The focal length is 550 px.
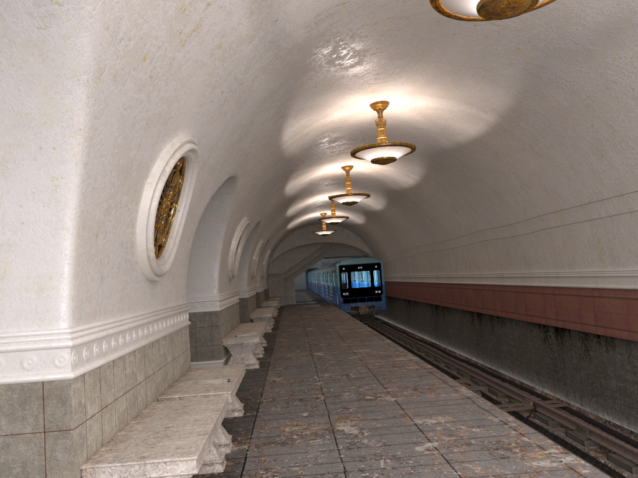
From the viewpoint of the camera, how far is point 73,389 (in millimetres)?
2876

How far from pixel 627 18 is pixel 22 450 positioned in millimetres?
5697

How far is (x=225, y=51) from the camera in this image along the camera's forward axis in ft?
13.7

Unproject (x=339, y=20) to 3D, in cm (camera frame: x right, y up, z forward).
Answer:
(19, 208, 526)

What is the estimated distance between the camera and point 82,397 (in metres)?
2.99

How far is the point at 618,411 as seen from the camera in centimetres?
783

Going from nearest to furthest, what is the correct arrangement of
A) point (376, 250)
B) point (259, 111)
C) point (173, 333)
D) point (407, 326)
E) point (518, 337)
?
point (173, 333) < point (259, 111) < point (518, 337) < point (407, 326) < point (376, 250)

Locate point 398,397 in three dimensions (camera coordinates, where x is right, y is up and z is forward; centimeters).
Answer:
(89, -178, 619)

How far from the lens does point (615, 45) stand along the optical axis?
17.6 ft

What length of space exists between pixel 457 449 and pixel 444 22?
4.24m

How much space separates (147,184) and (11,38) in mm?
1641

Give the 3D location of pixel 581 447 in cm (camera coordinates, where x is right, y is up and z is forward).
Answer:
(341, -271, 717)

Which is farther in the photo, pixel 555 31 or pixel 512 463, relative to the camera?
pixel 555 31

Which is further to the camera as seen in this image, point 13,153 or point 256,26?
point 256,26

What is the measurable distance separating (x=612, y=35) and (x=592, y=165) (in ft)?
7.67

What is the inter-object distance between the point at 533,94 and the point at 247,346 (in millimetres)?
5609

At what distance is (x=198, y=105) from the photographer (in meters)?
4.42

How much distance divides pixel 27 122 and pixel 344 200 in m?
10.6

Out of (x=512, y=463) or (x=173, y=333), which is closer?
(x=512, y=463)

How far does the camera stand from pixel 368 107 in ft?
28.4

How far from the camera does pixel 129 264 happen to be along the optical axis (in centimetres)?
393

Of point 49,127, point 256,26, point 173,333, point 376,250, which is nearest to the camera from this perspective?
point 49,127

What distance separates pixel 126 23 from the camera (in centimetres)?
273
